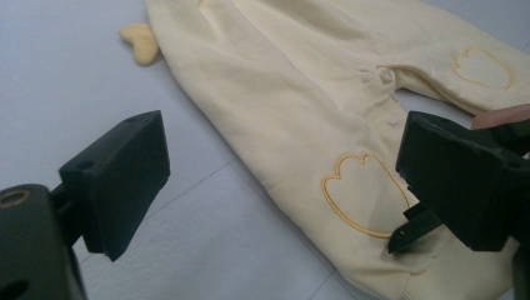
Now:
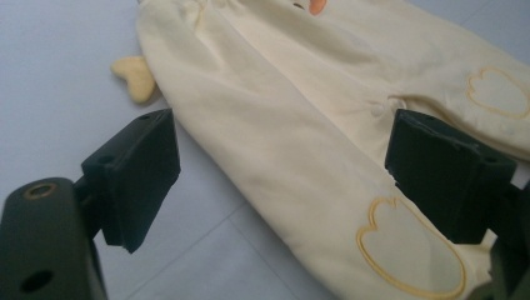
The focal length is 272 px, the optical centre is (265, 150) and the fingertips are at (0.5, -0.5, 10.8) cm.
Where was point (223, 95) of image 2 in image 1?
[220, 60]
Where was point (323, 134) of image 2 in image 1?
[305, 97]
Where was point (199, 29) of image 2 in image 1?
[202, 4]
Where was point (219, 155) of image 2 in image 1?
[210, 111]
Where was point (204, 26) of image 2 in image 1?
[207, 3]
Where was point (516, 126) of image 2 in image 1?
[497, 96]
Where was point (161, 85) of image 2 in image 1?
[164, 50]
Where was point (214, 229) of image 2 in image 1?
[217, 171]
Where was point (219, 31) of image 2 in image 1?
[220, 8]
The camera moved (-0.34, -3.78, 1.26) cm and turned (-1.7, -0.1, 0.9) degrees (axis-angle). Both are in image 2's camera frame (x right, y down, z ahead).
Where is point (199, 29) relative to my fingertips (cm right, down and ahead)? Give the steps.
Match in image 1: (202, 4)
Lens distortion: small
With the camera's turn undone = (202, 4) rotated by (1.7, 0.1, -0.9) degrees = (199, -5)
Disparity in y = -5 - 29 = -34 px
Pixels from centre = -5 - 150 = -155 px
Depth = (focal length * move down - pixels from centre * move ahead) / disparity = (272 * (-3.78) - (-155) * 1.26) / (-34) = (-1028.16 - (-195.3)) / (-34) = -832.86 / (-34) = 24.5 cm
Right of the camera = (x - centre x) * depth / focal length = (199 - 265) * 24.5 / 272 = -5.9 cm
Down from the camera = (y - centre y) * depth / focal length = (29 - 150) * 24.5 / 272 = -10.9 cm
Offset = (right, down, depth) - fingertips = (-5.9, -10.9, 24.5) - (0.5, -0.5, 10.8) = (-6.4, -10.4, 13.7) cm
Would the fingertips close on that exact spot? no
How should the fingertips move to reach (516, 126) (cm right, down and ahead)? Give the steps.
Match in image 1: (497, 96)
Lens distortion: small
With the camera's turn undone = (497, 96) rotated by (1.7, 0.1, -0.9) degrees = (498, 84)
Disparity in y = 84 - 126 = -42 px
Pixels from centre = 84 - 150 = -66 px
Depth = (focal length * move down - pixels from centre * move ahead) / disparity = (272 * (-3.78) - (-66) * 1.26) / (-42) = (-1028.16 - (-83.16)) / (-42) = -945 / (-42) = 22.5 cm
Right of the camera ≈ 21.0 cm
Down from the camera ≈ -2.0 cm
Offset = (right, down, depth) - fingertips = (21.0, -2.0, 22.5) - (0.5, -0.5, 10.8) = (20.5, -1.5, 11.7) cm
Would the fingertips close on that exact spot? no
